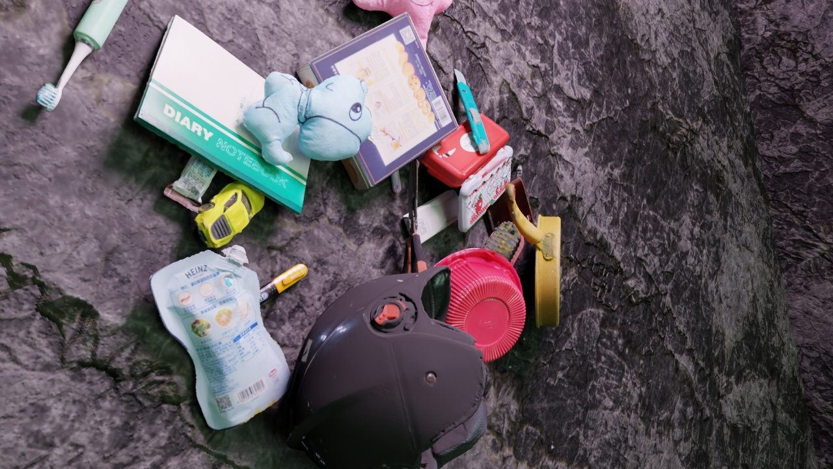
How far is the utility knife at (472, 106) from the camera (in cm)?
96.2
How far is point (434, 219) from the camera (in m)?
0.910
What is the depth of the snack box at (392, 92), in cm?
82.2
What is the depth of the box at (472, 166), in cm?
95.7
